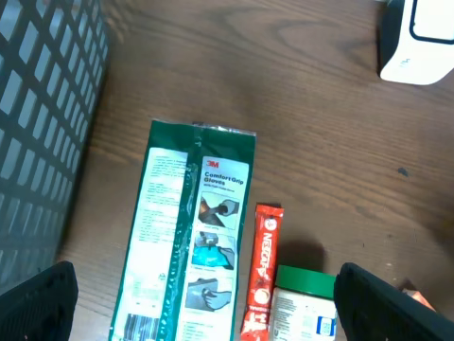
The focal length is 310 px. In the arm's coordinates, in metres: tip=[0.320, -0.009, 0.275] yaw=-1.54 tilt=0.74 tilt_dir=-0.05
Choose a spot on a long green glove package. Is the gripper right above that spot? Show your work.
Long green glove package: pixel (175, 306)
Where the gripper would land: (183, 264)
Error right in the image ≈ -0.007 m
Error up in the image ≈ -0.045 m
Image right, in the arm's axes = (cos(yaw), sin(yaw)) = (cos(-1.54), sin(-1.54)) = (0.031, -1.000)
Image up, in the arm's axes = (-sin(yaw), cos(yaw)) = (1.000, 0.031)
Move = error right × image right + error up × image up = -0.007 × (0.031, -1.000) + (-0.045) × (1.000, 0.031) = (-0.045, 0.006) m
Target = tip + move = (0.320, -0.009) + (-0.045, 0.006) = (0.275, -0.003) m
Length of the move = √((-0.045)² + 0.006²) = 0.045 m
Lined up (within 0.02 m)? 0.045 ≥ 0.02, so no
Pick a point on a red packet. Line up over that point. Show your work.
Red packet: pixel (270, 214)
Where the gripper would land: (183, 264)
Error right in the image ≈ 0.105 m
Error up in the image ≈ 0.061 m
Image right, in the arm's axes = (cos(yaw), sin(yaw)) = (cos(-1.54), sin(-1.54)) = (0.031, -1.000)
Image up, in the arm's axes = (-sin(yaw), cos(yaw)) = (1.000, 0.031)
Move = error right × image right + error up × image up = 0.105 × (0.031, -1.000) + 0.061 × (1.000, 0.031) = (0.064, -0.103) m
Target = tip + move = (0.320, -0.009) + (0.064, -0.103) = (0.384, -0.112) m
Length of the move = √(0.064² + (-0.103)²) = 0.121 m
Lined up to begin with (within 0.02 m)? 0.121 ≥ 0.02, so no
